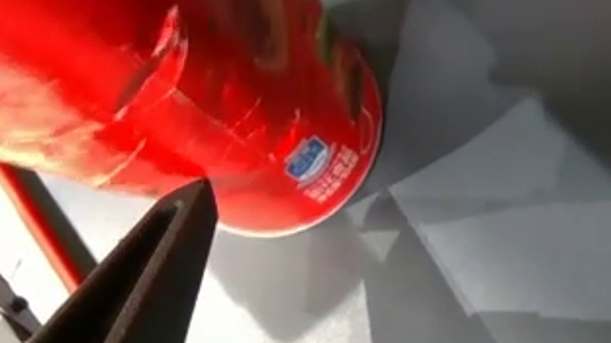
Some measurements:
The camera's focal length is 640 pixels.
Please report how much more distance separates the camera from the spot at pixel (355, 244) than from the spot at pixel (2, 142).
Roughly 9.3 centimeters.
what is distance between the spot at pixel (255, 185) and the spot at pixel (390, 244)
The distance is about 5.6 centimeters.
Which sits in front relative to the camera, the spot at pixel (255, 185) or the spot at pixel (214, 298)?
That would be the spot at pixel (255, 185).
